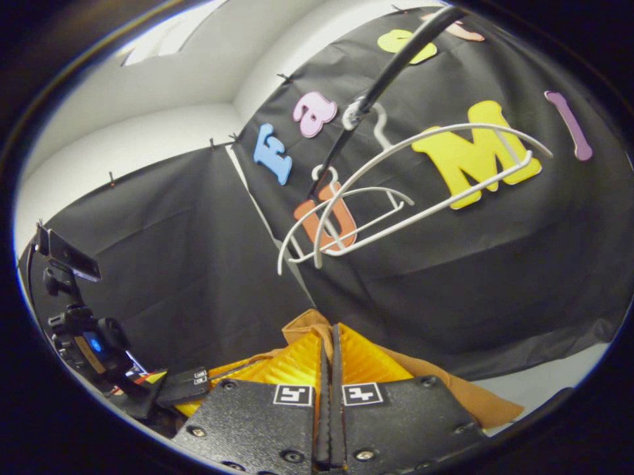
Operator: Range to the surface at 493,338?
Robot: 57.4 cm
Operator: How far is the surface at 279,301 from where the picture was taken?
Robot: 101.0 cm
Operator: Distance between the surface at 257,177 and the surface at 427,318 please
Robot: 118.5 cm
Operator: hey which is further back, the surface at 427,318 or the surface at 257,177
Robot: The surface at 257,177
